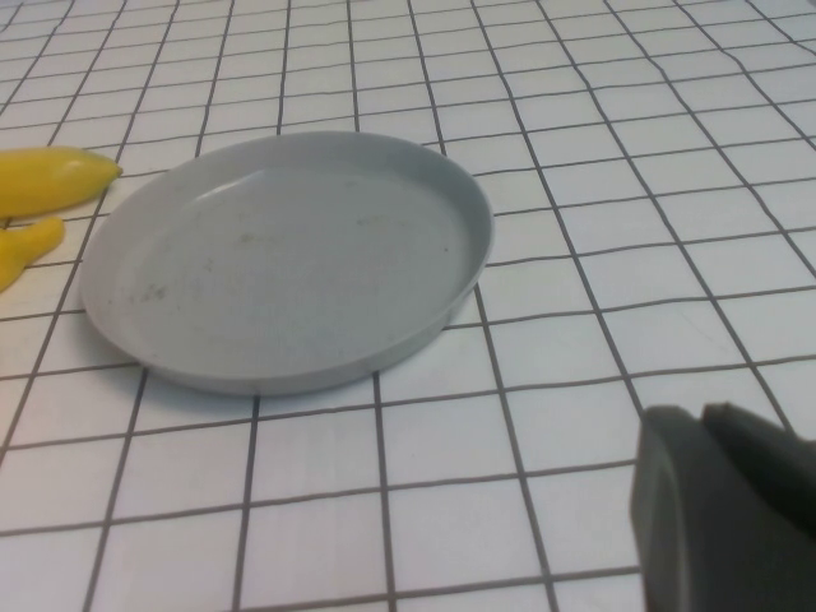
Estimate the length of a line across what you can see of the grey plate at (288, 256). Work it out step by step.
True span ≈ 18.4 cm
Edge pixels: (83, 303), (492, 226)
Span in the image = √((492 − 83)² + (303 − 226)²) = 416 px
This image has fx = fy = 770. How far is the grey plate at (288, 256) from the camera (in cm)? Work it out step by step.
Depth = focal length × true span / span in the image = 770 × 18.4 / 416 = 34.1 cm
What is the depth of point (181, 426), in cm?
30.0
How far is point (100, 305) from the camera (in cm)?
34.0
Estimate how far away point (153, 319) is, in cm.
34.3
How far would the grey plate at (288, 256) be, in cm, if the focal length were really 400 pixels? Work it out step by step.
Depth = focal length × true span / span in the image = 400 × 18.4 / 416 = 17.7 cm
